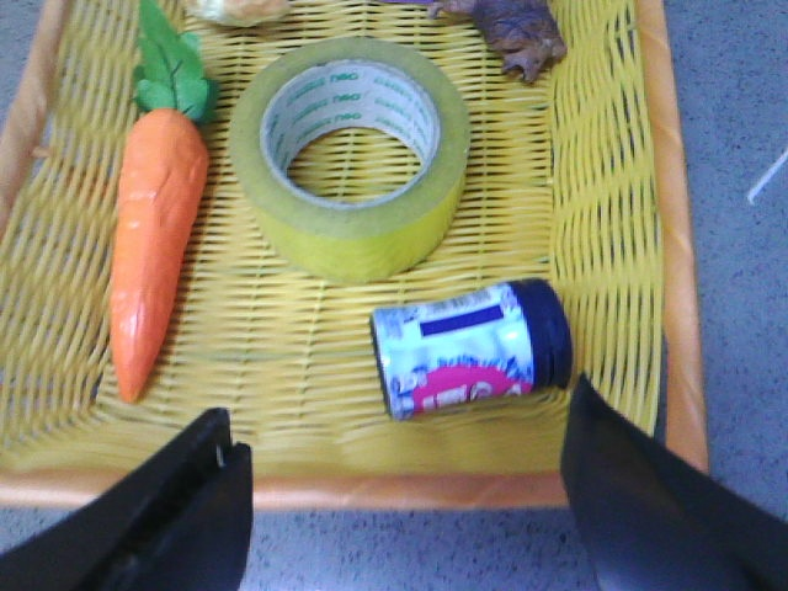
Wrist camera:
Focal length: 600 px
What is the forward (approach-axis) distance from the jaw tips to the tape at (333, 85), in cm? Around 22.4 centimetres to go.
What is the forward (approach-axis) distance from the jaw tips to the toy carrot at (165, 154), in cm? Around 20.2 centimetres to go.
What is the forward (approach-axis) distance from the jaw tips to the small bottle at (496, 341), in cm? Around 12.0 centimetres to go.
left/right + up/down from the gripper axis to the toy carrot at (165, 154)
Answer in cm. Move the gripper 11.4 centimetres to the left and 2.4 centimetres up.
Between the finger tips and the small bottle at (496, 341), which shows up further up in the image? The small bottle at (496, 341) is further up in the image.
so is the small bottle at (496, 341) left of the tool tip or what no
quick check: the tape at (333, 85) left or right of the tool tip Left, judging by the image.
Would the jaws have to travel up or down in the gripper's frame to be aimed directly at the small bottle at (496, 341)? The gripper should go down.
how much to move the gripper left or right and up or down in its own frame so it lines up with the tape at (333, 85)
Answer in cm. The in-plane displacement from the gripper axis to the tape at (333, 85) amounts to 3.4 centimetres to the left and 5.6 centimetres up.
